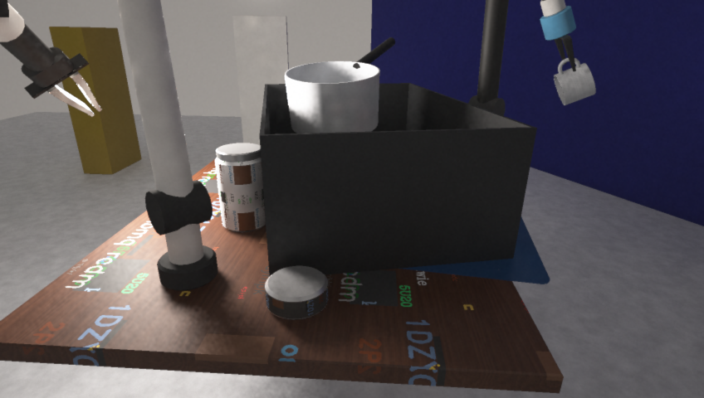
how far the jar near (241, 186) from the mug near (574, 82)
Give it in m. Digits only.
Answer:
0.925
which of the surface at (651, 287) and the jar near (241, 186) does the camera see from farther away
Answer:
surface at (651, 287)
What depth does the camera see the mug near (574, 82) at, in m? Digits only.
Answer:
1.106
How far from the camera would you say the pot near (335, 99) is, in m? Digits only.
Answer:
0.799
